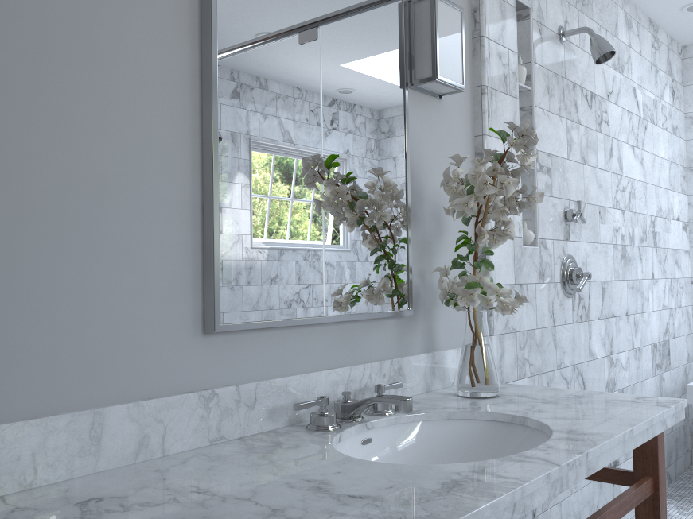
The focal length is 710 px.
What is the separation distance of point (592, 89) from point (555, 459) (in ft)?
17.2

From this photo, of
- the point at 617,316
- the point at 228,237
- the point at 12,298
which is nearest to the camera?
the point at 12,298

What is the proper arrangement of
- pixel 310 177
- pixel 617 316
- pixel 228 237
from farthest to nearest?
1. pixel 617 316
2. pixel 310 177
3. pixel 228 237

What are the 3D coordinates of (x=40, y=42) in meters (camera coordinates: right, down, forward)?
(-0.51, -0.36, 1.19)

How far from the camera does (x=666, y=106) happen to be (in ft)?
20.5

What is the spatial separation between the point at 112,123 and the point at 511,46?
5249mm

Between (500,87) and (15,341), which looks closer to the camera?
(15,341)

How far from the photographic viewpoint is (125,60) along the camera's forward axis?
1.31 meters

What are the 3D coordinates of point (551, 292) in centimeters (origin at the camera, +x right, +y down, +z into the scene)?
(148, 23, 505)

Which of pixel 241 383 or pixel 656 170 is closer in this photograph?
pixel 241 383

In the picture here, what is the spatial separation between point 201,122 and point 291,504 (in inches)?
31.0

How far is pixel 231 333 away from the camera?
58.3 inches

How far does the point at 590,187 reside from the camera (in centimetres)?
551

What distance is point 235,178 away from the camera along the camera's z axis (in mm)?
1470

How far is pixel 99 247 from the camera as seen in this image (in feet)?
4.12

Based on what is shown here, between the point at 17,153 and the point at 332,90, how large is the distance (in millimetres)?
793

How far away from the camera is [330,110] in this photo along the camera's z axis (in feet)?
5.60

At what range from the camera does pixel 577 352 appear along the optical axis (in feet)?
16.1

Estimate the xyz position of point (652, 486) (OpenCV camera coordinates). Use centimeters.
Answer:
(75, 55, 171)

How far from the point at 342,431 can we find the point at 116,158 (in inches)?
28.5

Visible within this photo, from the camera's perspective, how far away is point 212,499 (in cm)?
106

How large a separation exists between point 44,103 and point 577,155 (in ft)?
16.5
